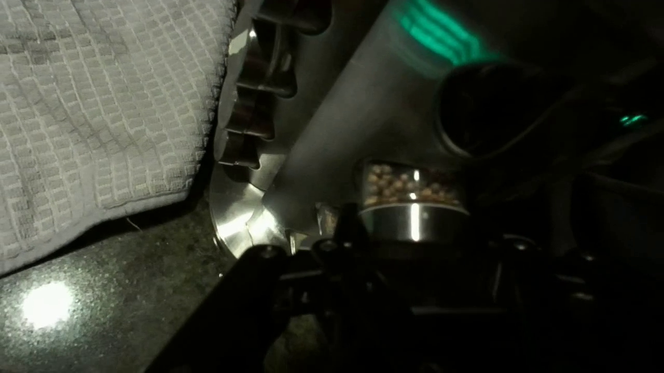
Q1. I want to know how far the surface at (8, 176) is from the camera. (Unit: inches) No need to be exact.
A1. Approximately 12 in.

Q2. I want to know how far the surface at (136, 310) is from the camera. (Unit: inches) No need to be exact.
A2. Approximately 12 in.

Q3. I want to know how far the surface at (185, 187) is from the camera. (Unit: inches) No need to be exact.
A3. Approximately 13 in.

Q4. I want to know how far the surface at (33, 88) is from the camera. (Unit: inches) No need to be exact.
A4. Approximately 13 in.

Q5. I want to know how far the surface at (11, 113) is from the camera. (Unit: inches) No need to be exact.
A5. Approximately 13 in.

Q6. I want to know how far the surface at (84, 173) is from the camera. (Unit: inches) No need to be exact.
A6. Approximately 13 in.

